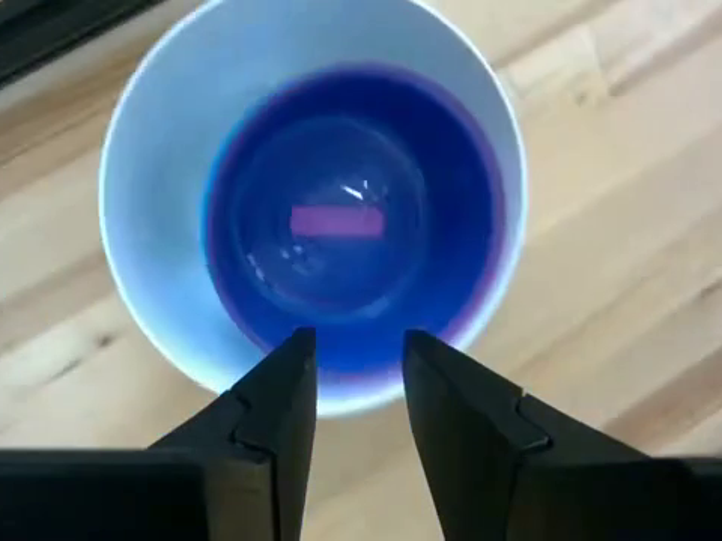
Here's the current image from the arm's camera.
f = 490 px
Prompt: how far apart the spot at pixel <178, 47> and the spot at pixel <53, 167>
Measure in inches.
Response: 3.1 inches

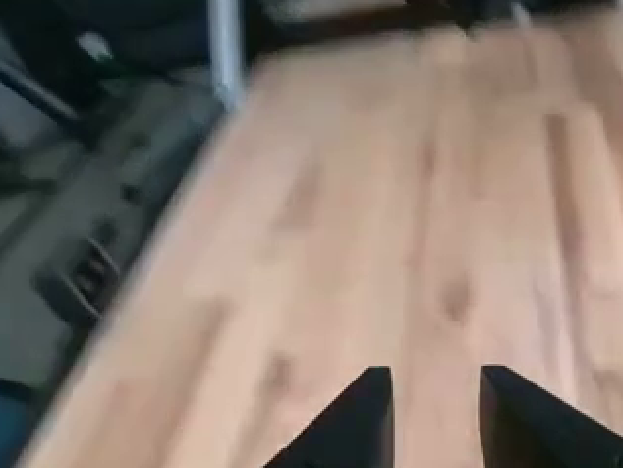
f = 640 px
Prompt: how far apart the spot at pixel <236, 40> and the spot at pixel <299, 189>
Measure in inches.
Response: 12.3 inches

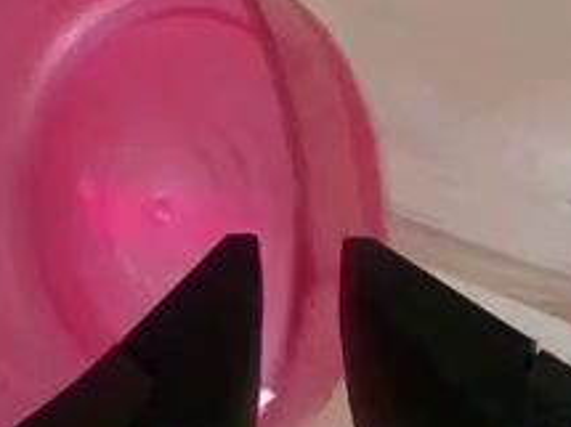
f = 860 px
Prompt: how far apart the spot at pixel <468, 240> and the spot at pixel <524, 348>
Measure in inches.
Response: 6.9 inches

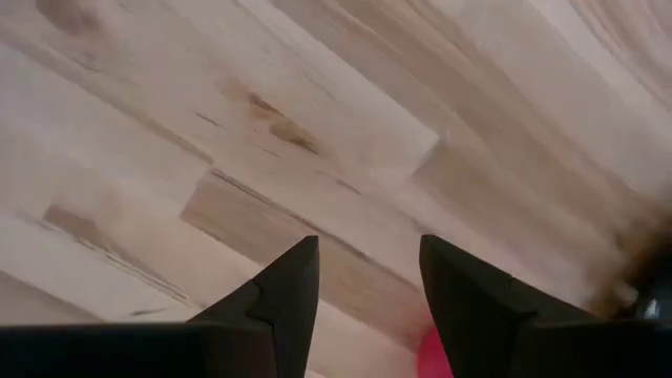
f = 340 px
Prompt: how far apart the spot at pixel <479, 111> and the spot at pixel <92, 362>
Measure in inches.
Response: 8.5 inches

